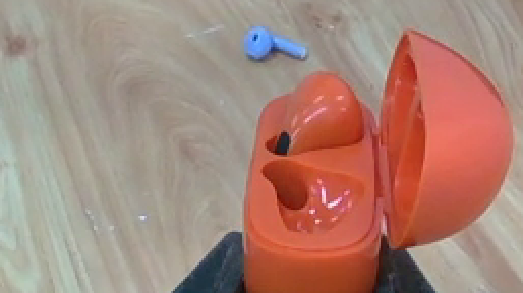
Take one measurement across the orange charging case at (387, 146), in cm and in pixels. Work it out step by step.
Physical span ≈ 4.7 cm
Endpoints: (244, 282), (473, 65)
Apparent span = √((473 − 244)² + (282 − 65)²) = 315 px
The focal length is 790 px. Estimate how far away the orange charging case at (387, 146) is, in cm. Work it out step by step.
Distance from the camera = focal length × physical span ÷ apparent span = 790 × 4.7 ÷ 315 = 11.8 cm
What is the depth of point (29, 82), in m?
0.419
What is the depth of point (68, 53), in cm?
43.1
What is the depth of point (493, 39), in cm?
43.4
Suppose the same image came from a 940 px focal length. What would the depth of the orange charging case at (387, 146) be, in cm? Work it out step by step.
Distance from the camera = focal length × physical span ÷ apparent span = 940 × 4.7 ÷ 315 = 14.0 cm
